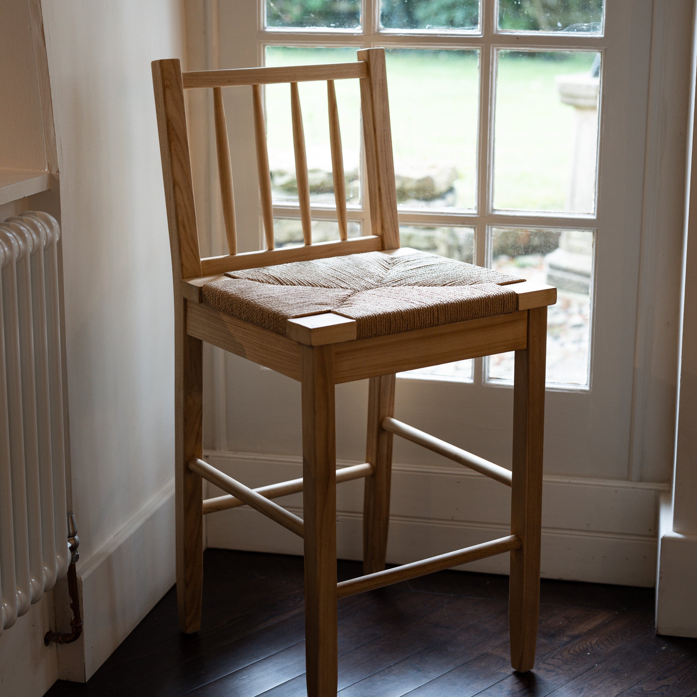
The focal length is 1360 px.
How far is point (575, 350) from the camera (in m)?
2.602
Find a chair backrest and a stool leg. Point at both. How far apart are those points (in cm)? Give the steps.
Chair backrest: pixel (259, 77), depth ≈ 228.3 cm
Stool leg: pixel (528, 491), depth ≈ 225.8 cm
Gap across the image ≈ 82.7 cm
Depth gap = 228.3 − 225.8 = 2.5 cm
Straight-line distance = √(gap across the image² + depth gap²) = √(82.7² + 2.5²) = 82.7 cm
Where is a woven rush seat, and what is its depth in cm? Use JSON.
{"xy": [366, 292], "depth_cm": 217.4}
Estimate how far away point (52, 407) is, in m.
2.132
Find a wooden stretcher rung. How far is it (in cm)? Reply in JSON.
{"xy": [427, 566], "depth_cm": 221.1}
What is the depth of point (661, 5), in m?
2.400
